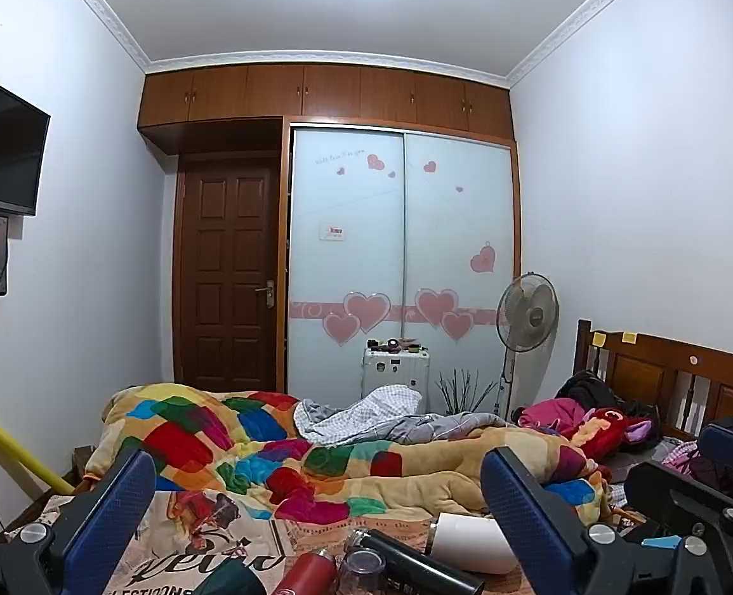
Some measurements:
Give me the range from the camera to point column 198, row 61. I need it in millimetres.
2119
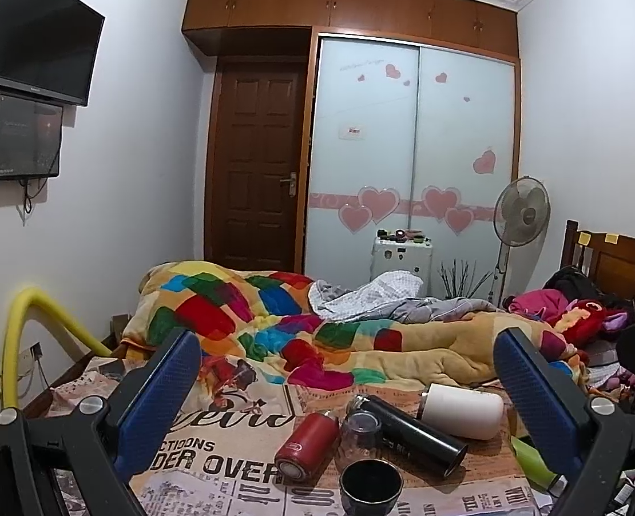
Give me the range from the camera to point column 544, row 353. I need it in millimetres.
818
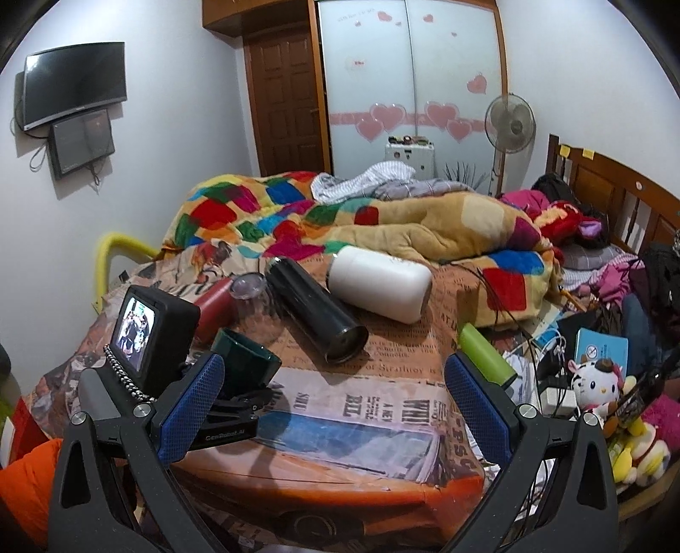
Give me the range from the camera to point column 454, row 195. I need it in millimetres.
642
